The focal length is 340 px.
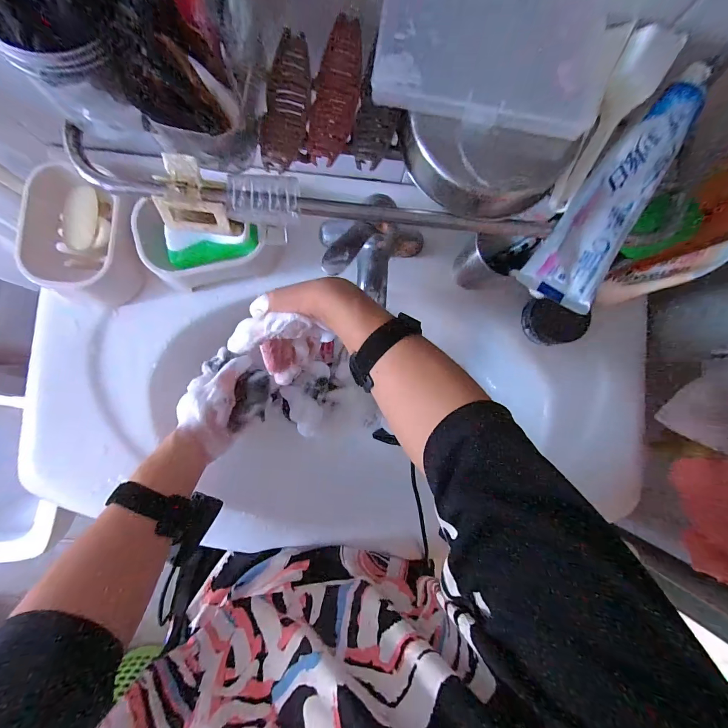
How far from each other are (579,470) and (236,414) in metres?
0.475

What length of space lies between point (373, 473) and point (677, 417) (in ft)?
1.467

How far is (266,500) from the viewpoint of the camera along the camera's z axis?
0.549 metres

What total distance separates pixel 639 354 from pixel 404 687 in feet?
1.646

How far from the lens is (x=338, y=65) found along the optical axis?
25.4cm

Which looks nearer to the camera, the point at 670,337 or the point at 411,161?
the point at 411,161

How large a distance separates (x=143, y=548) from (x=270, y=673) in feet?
0.496

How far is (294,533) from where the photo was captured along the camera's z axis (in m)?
0.557

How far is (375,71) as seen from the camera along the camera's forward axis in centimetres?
21.6

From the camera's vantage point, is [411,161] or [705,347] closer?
[411,161]

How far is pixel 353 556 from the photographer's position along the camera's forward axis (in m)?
0.400

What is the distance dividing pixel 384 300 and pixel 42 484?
0.491 metres

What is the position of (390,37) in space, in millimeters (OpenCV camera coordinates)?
(17, -205, 212)

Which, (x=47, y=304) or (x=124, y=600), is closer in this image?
(x=124, y=600)

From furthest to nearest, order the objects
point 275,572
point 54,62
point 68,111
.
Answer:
1. point 275,572
2. point 68,111
3. point 54,62

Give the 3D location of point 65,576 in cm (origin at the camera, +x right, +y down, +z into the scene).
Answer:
(-22.4, 15.9, 25.3)

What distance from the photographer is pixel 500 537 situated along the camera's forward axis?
0.228m

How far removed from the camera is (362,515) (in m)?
0.561

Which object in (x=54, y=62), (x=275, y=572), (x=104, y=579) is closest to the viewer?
(x=54, y=62)

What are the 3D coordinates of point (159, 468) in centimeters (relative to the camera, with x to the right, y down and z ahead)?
(-20.3, 10.3, 33.5)

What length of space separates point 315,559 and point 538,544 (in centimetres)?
27.1

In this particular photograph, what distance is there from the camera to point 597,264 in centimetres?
25.2

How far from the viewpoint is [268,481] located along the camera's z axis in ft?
1.808
